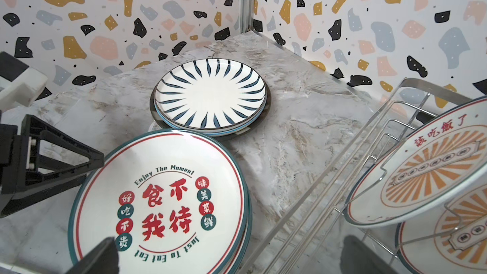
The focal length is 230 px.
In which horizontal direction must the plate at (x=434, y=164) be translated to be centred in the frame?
left

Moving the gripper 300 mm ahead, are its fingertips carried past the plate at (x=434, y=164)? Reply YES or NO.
YES

